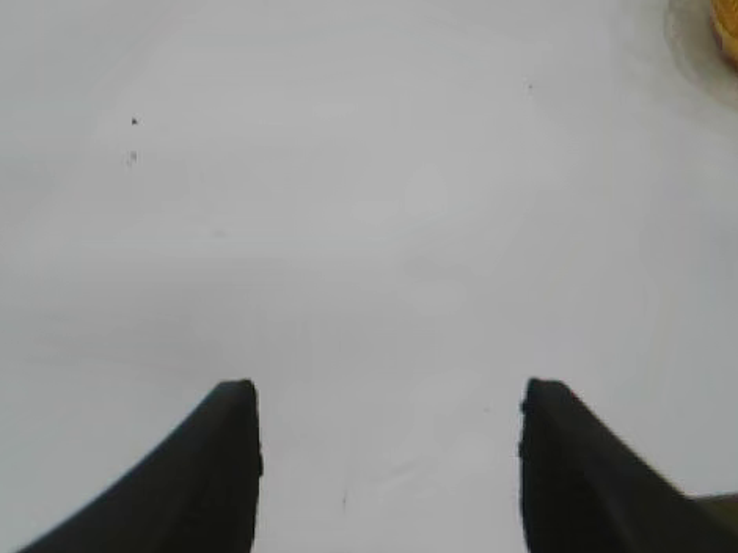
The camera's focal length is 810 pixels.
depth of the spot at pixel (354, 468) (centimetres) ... 31
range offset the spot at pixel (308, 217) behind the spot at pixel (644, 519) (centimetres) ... 28
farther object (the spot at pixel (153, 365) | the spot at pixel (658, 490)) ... spot at pixel (153, 365)
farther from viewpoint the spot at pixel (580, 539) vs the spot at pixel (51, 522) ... spot at pixel (51, 522)
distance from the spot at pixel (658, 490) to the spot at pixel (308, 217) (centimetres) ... 28
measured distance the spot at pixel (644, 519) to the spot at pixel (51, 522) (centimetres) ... 27
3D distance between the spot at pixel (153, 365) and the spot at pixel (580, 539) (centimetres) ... 26
